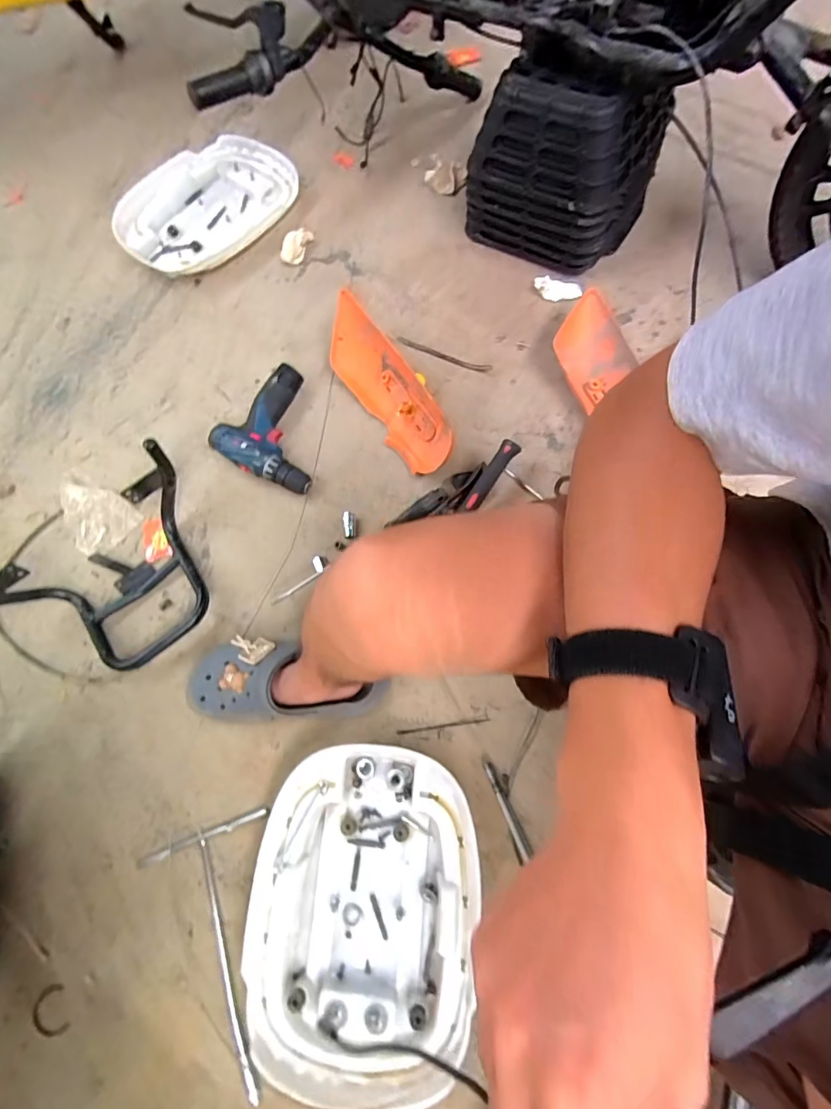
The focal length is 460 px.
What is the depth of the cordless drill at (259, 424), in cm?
77.5
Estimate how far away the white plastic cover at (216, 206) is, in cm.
93.0
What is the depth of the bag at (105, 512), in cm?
76.3
